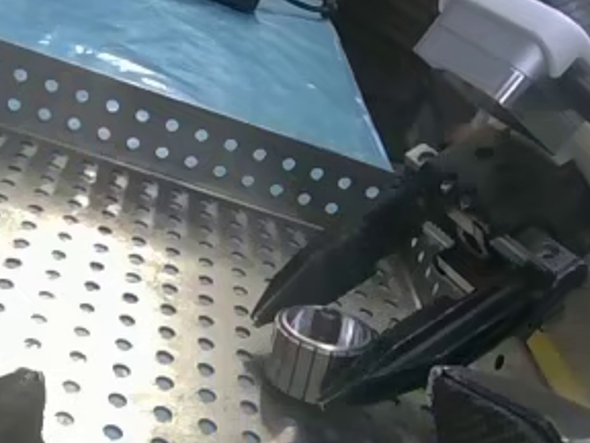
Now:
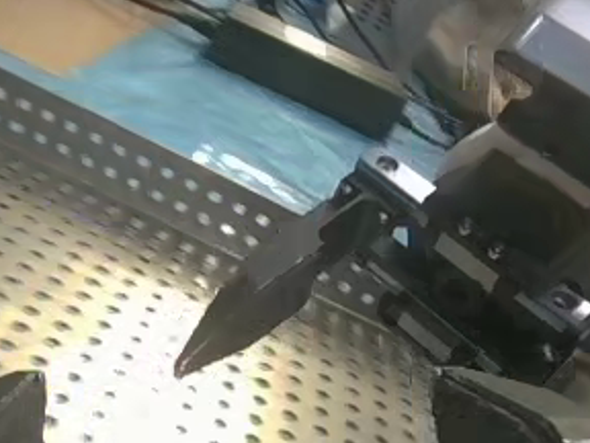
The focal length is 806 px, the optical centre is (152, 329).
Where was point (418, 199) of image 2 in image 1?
moved
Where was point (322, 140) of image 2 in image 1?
[186, 18]
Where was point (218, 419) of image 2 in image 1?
[81, 358]
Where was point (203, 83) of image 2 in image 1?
out of view
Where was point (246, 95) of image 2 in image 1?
out of view
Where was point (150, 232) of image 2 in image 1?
out of view
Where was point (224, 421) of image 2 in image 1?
[89, 359]
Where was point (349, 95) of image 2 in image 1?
out of view
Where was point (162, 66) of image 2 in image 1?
out of view
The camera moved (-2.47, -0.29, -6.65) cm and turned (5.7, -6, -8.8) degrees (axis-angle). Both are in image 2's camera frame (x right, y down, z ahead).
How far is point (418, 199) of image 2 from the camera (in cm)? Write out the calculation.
Match in image 1: it moved, so can't triangulate
Depth ≈ 22.9 cm
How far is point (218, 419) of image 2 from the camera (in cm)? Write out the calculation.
Match in image 1: (81, 358)
Lens distortion: small
Corrected for the turn = (81, 358) rotated by (-5.7, 6, 8.8) degrees = (155, 434)
Parallax in x = 155 − 218 = -63 px
Pixels from centre = 155 − 152 = 3 px
Depth = (focal length × move right − pixels from centre × move ahead) ÷ parallax = (806 × (-2.47) − 3 × (-6.65)) ÷ (-63) = (-1990.82 − (-19.95)) ÷ (-63) = -1970.87 ÷ (-63) = 31.3 cm
